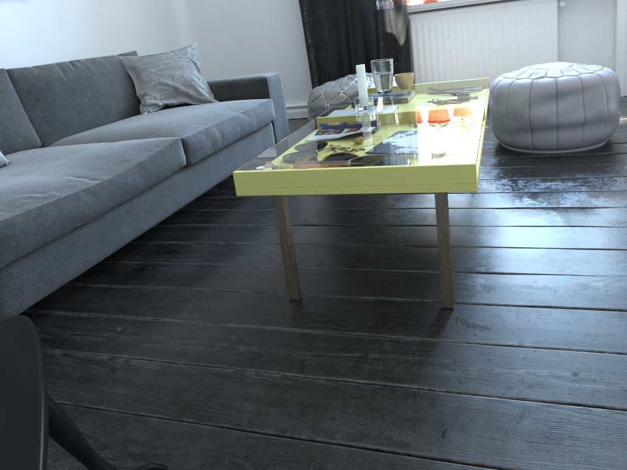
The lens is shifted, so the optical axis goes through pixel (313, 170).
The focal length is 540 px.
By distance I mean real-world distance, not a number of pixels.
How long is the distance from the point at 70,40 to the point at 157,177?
1668mm

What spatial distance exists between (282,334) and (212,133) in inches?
48.8

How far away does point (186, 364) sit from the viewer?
1291 mm

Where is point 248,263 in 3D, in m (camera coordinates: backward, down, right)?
(-1.80, 0.31, -0.22)

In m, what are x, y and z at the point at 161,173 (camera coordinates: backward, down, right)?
(-2.03, 0.01, -0.57)

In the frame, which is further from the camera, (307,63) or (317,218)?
(307,63)

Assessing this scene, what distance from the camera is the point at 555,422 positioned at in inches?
38.1

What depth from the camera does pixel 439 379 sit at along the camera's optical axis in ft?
3.67

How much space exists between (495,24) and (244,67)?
198 cm

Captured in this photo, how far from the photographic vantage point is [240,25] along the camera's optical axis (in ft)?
14.3

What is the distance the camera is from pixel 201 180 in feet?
7.72

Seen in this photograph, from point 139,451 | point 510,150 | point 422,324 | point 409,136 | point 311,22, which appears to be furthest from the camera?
point 409,136

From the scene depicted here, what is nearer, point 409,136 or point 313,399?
point 313,399

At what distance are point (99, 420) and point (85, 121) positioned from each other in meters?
1.86

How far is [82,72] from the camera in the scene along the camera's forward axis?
2.75 metres

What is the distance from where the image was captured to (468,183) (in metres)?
1.20

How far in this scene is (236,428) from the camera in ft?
3.47

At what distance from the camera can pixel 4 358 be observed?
2.22 ft

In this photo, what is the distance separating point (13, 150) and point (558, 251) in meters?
2.14

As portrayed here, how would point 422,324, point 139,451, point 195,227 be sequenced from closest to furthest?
point 139,451 < point 422,324 < point 195,227

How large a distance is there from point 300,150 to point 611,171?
7.07 metres

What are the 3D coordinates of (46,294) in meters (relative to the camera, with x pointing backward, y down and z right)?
(-1.55, 0.36, -0.77)

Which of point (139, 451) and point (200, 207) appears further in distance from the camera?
point (200, 207)
